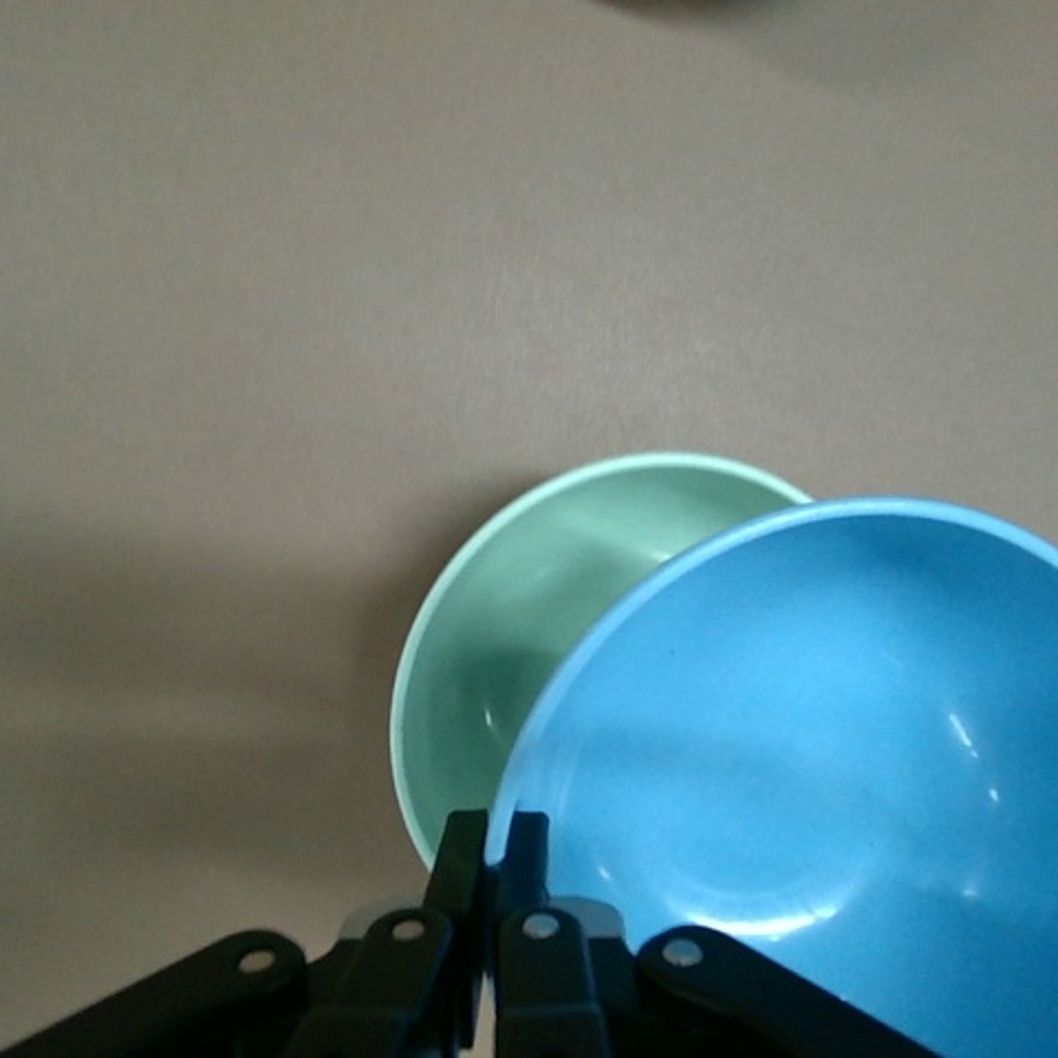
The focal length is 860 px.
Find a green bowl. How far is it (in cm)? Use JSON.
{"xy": [523, 664], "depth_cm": 25.1}
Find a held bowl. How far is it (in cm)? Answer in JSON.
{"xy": [876, 770], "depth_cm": 16.9}
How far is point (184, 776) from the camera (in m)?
0.246
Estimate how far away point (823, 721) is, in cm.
16.9
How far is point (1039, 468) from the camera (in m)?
0.288
